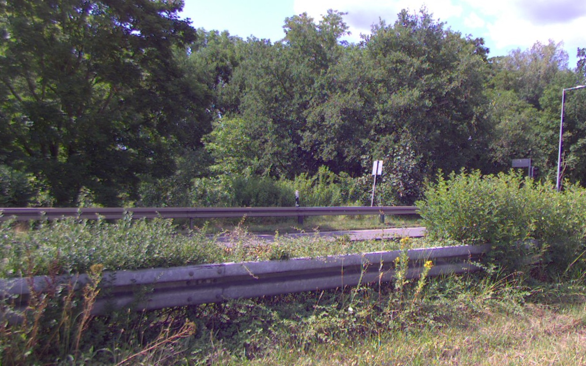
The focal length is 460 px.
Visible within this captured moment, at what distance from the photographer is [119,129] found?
1645 centimetres

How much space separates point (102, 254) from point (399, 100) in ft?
63.3

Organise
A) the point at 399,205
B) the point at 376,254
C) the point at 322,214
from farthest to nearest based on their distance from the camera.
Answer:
the point at 399,205 > the point at 322,214 > the point at 376,254

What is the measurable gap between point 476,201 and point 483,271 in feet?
2.49

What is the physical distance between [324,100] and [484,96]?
879 centimetres

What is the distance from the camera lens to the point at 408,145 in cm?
2205

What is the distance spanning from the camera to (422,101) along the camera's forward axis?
2209 centimetres

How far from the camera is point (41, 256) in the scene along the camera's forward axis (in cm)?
306

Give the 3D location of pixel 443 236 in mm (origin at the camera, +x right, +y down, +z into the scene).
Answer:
(1620, 554, 4827)

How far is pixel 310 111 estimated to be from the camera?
25.2 meters

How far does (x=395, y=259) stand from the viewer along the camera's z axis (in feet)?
14.0

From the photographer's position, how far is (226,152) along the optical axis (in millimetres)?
30504

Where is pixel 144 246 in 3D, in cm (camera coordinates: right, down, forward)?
(-111, 46, 354)

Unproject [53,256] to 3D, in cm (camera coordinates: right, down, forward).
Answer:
(-157, 46, 314)

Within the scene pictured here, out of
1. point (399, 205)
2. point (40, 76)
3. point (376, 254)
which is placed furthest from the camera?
point (399, 205)

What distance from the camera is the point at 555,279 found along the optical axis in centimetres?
497

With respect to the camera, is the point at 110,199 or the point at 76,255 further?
the point at 110,199

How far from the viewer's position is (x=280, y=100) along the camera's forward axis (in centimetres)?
3424

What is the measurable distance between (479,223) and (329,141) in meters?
19.7

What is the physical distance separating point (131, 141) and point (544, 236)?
14.6 metres

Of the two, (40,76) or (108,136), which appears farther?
(108,136)

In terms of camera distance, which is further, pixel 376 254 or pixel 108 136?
pixel 108 136

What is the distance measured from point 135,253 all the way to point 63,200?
13446 mm
